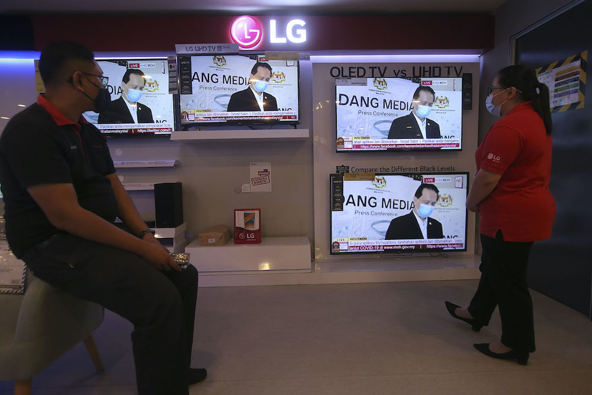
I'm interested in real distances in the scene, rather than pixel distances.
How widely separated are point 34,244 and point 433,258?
130 inches

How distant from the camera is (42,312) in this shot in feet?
4.17

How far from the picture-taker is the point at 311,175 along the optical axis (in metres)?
3.56

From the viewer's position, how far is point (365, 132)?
3.30 m

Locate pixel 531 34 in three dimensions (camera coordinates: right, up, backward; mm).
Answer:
(2068, 1431, -2922)

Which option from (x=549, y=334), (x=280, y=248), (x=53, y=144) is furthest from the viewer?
(x=280, y=248)

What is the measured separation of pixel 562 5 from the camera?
2.55 metres

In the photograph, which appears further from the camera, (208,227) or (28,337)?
(208,227)

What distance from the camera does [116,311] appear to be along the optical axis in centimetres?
128

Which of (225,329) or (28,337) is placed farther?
(225,329)

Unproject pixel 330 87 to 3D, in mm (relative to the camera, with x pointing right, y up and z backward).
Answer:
(347, 1096, -3328)

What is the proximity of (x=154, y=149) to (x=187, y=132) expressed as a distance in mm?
647

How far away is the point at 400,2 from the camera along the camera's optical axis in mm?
3195

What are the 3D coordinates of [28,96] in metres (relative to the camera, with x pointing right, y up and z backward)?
(-2.74, 1.04, -3.41)

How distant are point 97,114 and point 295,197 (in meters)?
2.12

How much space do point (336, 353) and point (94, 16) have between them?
12.3 feet

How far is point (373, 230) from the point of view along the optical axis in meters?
3.35

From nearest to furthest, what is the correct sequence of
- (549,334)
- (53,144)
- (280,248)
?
(53,144) → (549,334) → (280,248)

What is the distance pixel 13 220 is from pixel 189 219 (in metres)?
2.30

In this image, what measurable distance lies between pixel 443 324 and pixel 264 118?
2.32 meters

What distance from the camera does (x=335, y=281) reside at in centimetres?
312

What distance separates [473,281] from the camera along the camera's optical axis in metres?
3.12

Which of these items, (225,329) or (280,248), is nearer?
(225,329)
